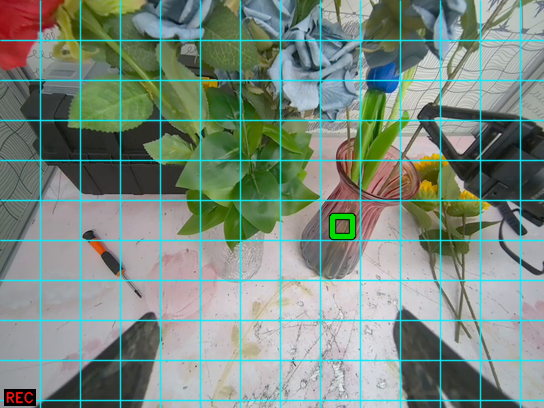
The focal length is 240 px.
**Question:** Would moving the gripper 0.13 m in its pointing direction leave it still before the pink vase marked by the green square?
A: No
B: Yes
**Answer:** B: Yes

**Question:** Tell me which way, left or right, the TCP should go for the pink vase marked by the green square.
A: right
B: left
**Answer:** A: right

